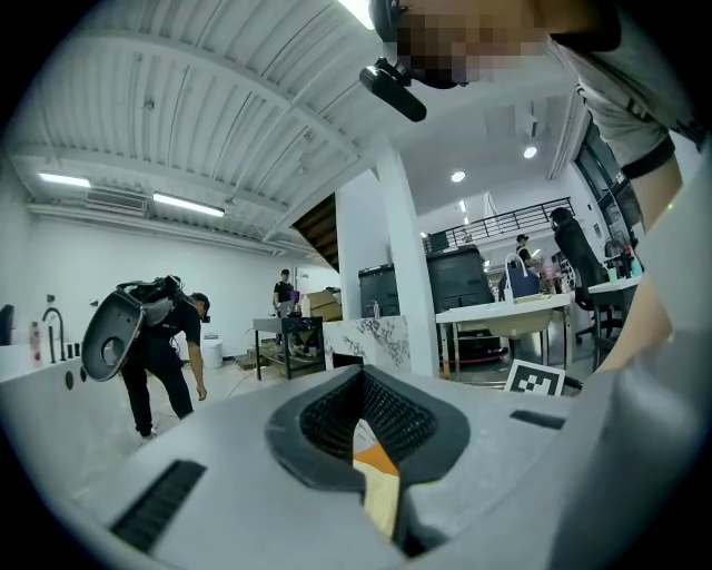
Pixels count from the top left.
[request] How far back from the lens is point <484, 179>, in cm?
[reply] approx. 463.5 centimetres
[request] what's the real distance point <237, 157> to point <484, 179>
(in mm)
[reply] approx. 7196 millimetres
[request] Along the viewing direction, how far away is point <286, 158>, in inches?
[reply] approx. 74.8 inches
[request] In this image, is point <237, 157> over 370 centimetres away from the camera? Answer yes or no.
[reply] no
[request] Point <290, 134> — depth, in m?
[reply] approx. 1.550 metres
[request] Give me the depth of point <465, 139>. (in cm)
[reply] approx. 314.6 centimetres
